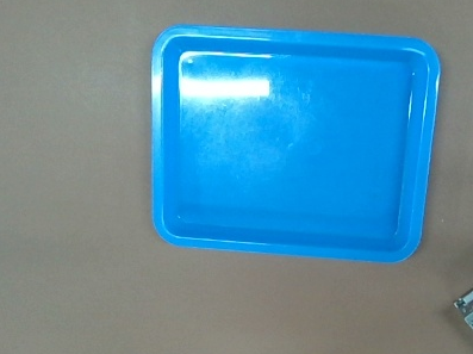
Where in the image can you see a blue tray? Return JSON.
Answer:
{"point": [292, 36]}
